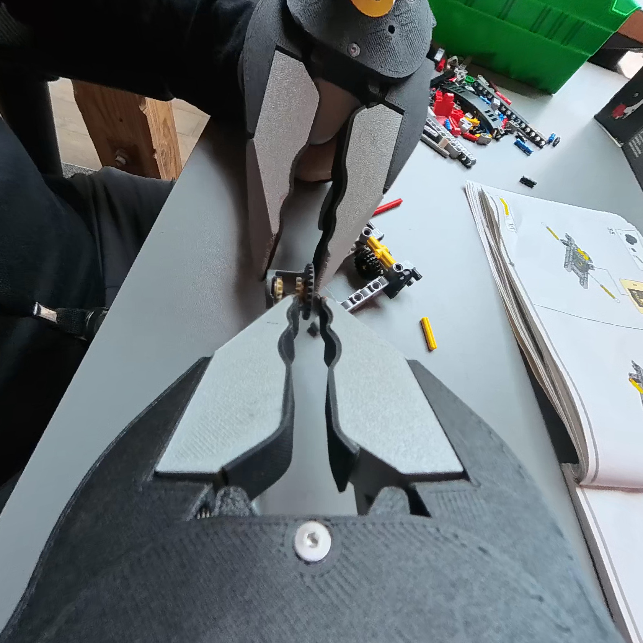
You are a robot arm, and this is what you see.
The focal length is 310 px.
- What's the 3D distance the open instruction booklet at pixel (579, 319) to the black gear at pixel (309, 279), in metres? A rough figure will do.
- Around 0.23 metres.
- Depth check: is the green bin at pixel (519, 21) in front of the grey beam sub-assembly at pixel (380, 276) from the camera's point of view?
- No.
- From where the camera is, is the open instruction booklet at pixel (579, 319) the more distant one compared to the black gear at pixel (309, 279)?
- Yes.
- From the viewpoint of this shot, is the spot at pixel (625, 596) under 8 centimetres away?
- No.
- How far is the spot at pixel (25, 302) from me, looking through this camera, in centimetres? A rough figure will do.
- The spot at pixel (25, 302) sits about 16 centimetres away.
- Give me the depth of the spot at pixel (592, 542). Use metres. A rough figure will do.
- The camera is 0.17 metres from the spot at pixel (592, 542).
